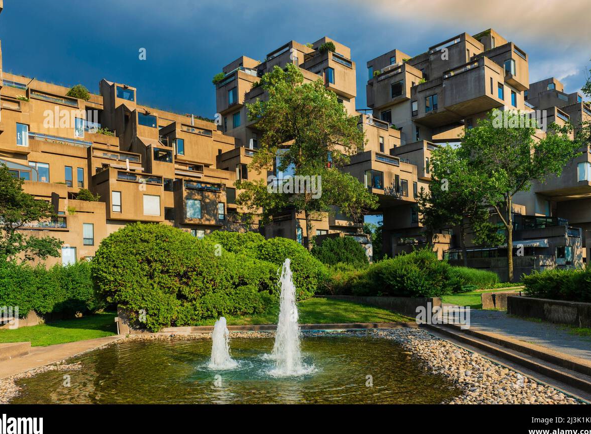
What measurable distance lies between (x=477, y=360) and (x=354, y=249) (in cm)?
2129

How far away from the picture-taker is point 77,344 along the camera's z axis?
15222 mm

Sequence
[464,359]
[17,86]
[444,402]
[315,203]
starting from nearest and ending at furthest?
1. [444,402]
2. [464,359]
3. [315,203]
4. [17,86]

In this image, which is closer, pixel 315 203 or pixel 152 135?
pixel 315 203

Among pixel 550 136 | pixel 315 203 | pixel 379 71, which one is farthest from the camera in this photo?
pixel 379 71

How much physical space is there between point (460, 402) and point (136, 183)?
36.4 m

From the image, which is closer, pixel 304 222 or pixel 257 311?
pixel 257 311

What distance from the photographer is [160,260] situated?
1786cm

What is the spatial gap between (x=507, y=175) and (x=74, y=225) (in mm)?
33198

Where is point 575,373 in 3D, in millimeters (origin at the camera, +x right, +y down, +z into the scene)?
(5188, 2900, 8851)

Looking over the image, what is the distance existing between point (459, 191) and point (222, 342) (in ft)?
106

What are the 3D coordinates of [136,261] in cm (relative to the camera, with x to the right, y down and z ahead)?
(-586, 163, 1745)

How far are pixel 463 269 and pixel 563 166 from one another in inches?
805

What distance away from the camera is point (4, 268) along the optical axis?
20415mm

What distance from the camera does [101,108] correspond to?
5244cm

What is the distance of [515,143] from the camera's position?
3963cm

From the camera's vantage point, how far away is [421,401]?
27.2ft

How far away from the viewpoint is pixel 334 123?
3137cm

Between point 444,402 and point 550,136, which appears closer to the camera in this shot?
point 444,402

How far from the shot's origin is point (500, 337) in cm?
1260

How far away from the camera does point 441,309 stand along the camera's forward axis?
722 inches

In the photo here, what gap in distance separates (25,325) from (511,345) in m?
20.1

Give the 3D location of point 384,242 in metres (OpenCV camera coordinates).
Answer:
(9.83, 2.76, 52.40)
